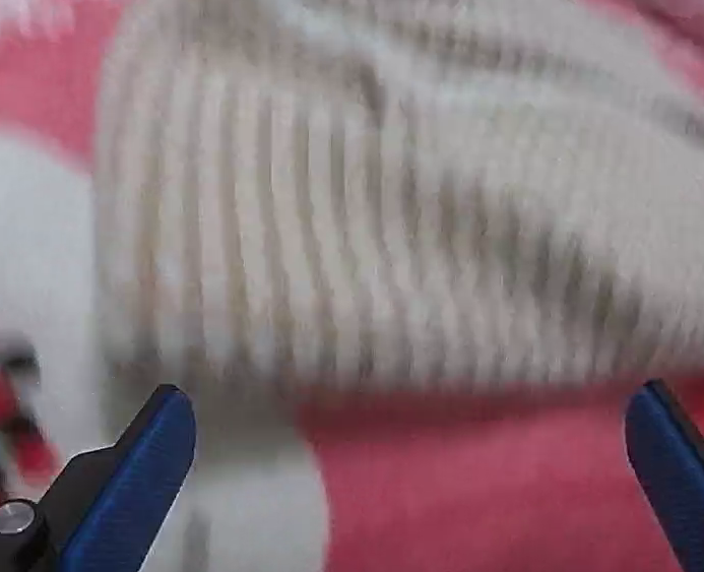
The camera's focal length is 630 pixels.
Q: How far does the camera sit from the surface at 444,409 (m)?
A: Approximately 0.174 meters.
Q: What distance is the surface at 155,163 from the camera at (m)?
A: Approximately 0.165 meters.
Q: Give me the depth of the surface at 273,20. (in m)
A: Approximately 0.216 meters.
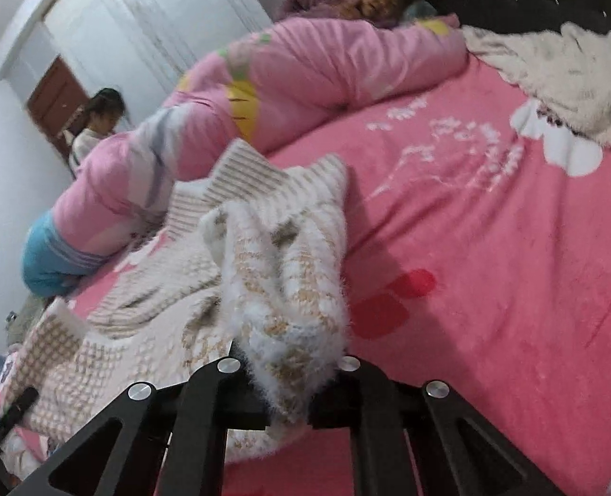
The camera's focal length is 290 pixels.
Q: How far does the camera sit from the surface at 112,171 (m)?
A: Approximately 0.564 meters.
Q: What distance is the surface at 500,298 from the camera at (m)?
A: Approximately 0.170 meters.
Q: Give me the depth of the surface at 78,238. (in m)
A: Approximately 0.603 meters.
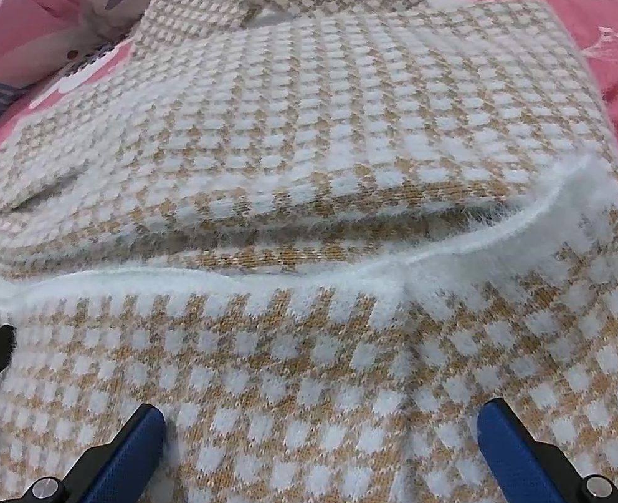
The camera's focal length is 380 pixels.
Q: How far does the camera sit from the surface at 311,160 (m)?
A: Approximately 0.126 meters.
Q: What distance is the surface at 569,494 from the camera at (m)?
A: Approximately 0.051 meters.
Q: Give me the depth of the surface at 149,277. (in m)
A: Approximately 0.118 meters.
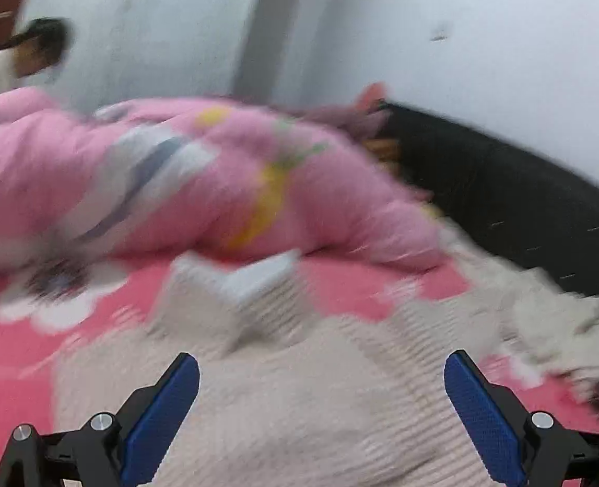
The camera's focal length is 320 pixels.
Q: How far does the camera sit from the surface at 452,80 (m)?
A: Approximately 1.077 meters.
Q: What distance is the surface at 473,111 from the camera at (m)?
A: Approximately 0.993 meters.
Q: Give me the depth of the surface at 556,265. (in m)
A: Approximately 0.655 meters.
